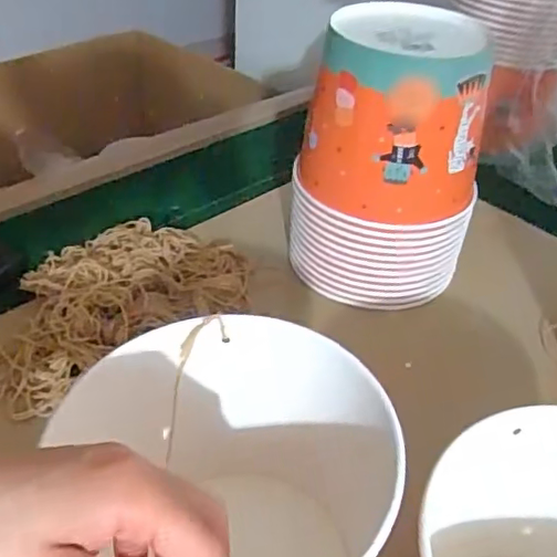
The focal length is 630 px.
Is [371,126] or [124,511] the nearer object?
[124,511]

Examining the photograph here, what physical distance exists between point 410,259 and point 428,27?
0.188 m

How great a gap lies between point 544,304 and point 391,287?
14.5 cm

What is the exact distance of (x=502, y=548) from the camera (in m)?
0.367

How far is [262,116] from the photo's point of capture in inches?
32.92

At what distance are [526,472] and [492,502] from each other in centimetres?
2.6

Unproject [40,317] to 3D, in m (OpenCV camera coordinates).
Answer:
(-0.184, 0.030, 0.488)

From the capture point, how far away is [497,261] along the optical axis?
0.599m

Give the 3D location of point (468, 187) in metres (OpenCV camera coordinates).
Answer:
(0.156, -0.075, 0.517)

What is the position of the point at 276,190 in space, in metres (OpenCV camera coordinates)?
(-0.002, -0.096, 0.689)

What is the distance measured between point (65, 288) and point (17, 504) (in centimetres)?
31.7

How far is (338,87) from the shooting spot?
47.0cm

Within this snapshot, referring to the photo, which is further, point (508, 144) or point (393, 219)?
point (508, 144)

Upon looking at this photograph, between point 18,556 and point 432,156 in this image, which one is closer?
point 18,556

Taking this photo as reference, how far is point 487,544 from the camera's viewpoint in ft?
1.222

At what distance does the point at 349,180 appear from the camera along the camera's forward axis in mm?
492

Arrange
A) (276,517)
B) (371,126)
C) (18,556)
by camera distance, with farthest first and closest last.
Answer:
(371,126) > (276,517) > (18,556)

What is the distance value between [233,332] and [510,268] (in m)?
0.353

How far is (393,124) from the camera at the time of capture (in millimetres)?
459

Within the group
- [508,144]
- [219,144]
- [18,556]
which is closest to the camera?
[18,556]

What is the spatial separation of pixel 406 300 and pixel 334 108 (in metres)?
0.179

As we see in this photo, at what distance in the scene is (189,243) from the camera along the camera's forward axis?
0.587m

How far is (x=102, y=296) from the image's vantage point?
48.3 centimetres
